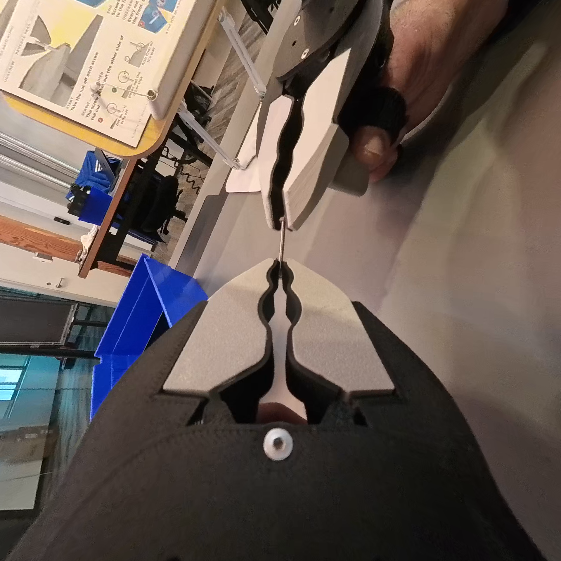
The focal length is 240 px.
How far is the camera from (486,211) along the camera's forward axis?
16.3 centimetres

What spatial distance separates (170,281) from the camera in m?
0.357

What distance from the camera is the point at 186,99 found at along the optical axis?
378.2 cm

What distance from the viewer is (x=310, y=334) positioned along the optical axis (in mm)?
80

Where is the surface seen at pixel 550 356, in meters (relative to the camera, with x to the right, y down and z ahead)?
(0.142, 0.040, 0.124)

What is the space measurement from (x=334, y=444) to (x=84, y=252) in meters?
1.776

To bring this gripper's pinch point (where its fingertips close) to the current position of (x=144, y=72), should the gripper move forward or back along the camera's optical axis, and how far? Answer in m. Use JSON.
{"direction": "forward", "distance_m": 0.157}

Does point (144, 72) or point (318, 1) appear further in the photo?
point (144, 72)

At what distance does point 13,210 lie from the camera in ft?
9.185

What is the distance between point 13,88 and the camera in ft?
1.008

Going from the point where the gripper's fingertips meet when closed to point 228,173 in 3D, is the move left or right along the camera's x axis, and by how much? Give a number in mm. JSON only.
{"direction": "left", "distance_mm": 113}

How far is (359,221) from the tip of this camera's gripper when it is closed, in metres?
0.130

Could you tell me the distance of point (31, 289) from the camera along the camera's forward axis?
3043 millimetres

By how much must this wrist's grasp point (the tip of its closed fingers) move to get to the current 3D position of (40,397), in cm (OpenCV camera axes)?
(-458.6, 224.9, 436.0)

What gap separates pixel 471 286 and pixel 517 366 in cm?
5.1

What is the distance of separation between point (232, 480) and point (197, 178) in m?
3.726

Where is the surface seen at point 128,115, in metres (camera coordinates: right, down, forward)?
(-0.195, -0.210, 0.301)

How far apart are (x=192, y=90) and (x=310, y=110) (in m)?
4.938

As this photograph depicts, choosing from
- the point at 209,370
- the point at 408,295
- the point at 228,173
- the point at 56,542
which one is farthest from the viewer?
the point at 228,173

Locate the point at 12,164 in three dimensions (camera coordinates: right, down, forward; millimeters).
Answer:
(-3343, -1443, 2932)

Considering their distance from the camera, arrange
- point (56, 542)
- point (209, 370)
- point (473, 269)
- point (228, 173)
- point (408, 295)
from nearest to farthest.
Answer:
1. point (56, 542)
2. point (209, 370)
3. point (473, 269)
4. point (408, 295)
5. point (228, 173)

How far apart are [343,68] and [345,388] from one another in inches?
5.92

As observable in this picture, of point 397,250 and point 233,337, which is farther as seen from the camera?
point 397,250

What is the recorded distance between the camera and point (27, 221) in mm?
2862

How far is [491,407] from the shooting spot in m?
0.133

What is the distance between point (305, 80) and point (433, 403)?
19.0 centimetres
